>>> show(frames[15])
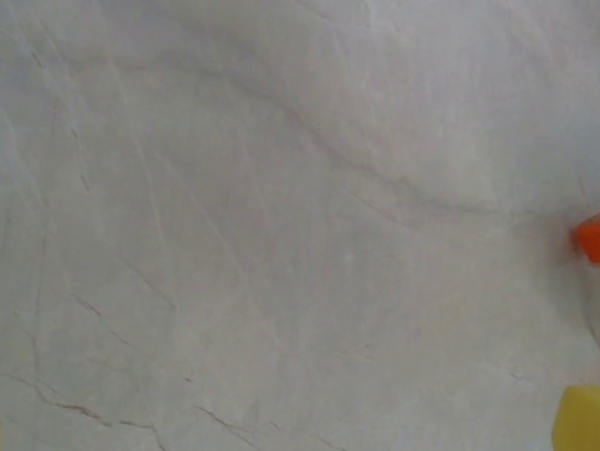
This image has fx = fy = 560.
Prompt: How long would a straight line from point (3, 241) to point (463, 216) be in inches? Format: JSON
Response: {"value_in": 7.4}

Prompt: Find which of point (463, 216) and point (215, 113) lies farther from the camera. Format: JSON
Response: {"value": "point (463, 216)"}

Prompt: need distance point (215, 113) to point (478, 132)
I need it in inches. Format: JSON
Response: {"value_in": 5.4}

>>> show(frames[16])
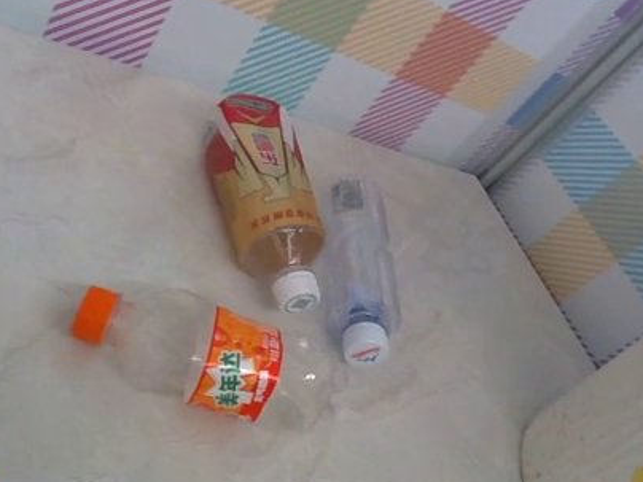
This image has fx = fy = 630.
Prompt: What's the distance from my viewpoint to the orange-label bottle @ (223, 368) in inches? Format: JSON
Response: {"value_in": 12.9}

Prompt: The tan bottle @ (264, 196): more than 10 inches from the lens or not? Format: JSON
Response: {"value": true}

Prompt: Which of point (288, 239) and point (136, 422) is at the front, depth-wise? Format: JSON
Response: {"value": "point (136, 422)"}

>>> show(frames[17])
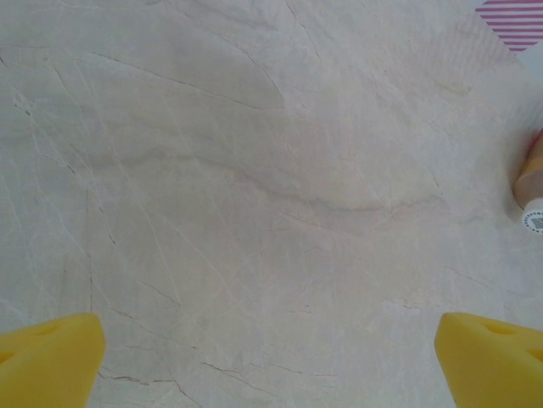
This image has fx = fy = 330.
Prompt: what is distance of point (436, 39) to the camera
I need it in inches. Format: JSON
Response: {"value_in": 13.4}

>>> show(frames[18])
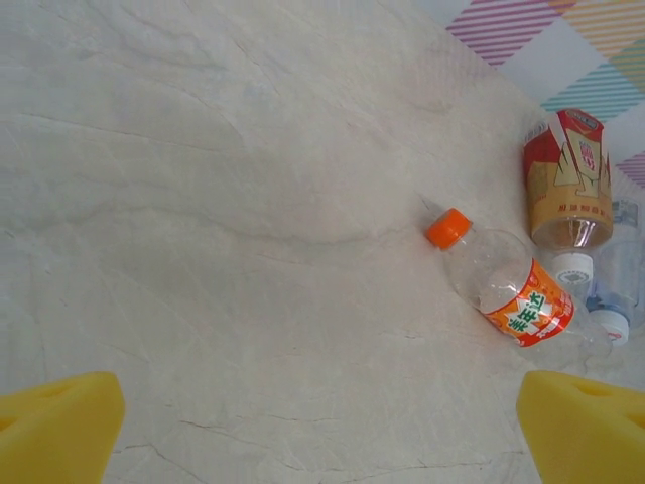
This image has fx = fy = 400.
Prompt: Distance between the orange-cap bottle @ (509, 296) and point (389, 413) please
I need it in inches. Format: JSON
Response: {"value_in": 4.7}

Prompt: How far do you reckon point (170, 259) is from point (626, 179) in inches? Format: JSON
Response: {"value_in": 25.9}

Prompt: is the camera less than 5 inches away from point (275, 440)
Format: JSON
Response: {"value": false}

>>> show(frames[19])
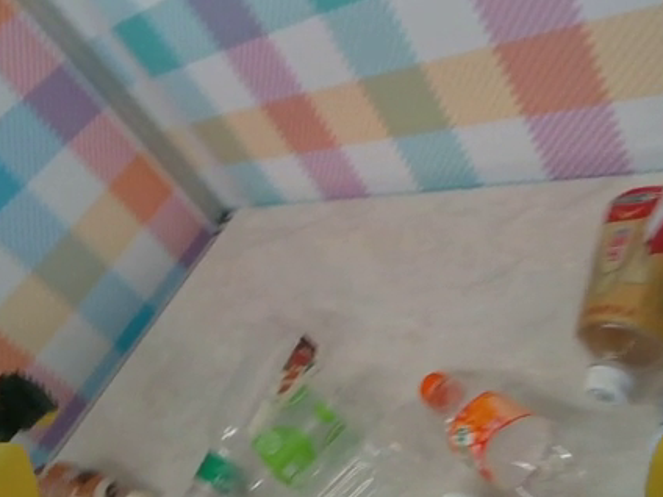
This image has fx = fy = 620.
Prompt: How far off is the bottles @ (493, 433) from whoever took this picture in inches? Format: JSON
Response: {"value_in": 16.9}

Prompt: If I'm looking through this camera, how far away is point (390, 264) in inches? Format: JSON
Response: {"value_in": 28.2}

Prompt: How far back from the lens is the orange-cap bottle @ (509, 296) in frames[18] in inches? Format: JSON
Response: {"value_in": 11.0}

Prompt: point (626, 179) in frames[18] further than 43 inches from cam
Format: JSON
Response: {"value": false}

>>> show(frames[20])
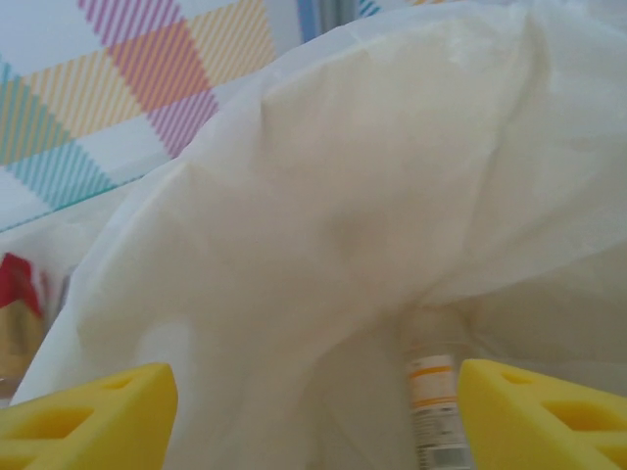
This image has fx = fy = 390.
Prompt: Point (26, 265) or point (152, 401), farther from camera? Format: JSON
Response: {"value": "point (26, 265)"}

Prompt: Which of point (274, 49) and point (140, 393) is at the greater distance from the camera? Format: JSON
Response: {"value": "point (274, 49)"}

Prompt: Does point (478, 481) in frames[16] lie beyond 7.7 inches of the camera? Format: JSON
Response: {"value": true}

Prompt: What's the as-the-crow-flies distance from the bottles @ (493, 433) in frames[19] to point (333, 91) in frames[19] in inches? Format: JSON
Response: {"value_in": 18.3}

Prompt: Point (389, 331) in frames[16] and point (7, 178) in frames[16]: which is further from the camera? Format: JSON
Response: {"value": "point (389, 331) in frames[16]"}

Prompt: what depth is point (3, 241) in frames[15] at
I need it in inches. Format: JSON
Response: {"value_in": 5.9}

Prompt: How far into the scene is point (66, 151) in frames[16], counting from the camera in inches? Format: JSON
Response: {"value_in": 17.1}

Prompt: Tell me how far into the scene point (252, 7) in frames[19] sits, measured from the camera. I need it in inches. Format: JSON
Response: {"value_in": 27.7}

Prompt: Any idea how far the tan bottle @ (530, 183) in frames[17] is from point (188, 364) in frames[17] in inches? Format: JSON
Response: {"value_in": 14.1}

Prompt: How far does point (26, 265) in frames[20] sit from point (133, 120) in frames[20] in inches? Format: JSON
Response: {"value_in": 8.1}

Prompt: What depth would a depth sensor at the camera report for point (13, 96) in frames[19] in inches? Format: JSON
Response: {"value_in": 33.4}

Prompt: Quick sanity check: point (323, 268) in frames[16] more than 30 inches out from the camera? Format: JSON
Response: {"value": false}

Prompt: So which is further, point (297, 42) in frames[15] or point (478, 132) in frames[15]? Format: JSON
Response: {"value": "point (478, 132) in frames[15]"}

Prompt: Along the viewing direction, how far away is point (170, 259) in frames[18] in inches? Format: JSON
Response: {"value_in": 8.3}

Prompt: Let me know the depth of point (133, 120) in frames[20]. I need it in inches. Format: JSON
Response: {"value_in": 18.5}

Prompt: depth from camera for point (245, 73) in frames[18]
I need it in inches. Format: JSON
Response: {"value_in": 11.0}

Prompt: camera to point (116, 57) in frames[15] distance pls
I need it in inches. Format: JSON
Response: {"value_in": 6.8}

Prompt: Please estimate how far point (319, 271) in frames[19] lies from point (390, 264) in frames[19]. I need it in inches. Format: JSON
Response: {"value_in": 4.1}

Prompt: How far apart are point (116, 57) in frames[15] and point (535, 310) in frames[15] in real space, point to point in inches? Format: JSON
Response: {"value_in": 8.7}

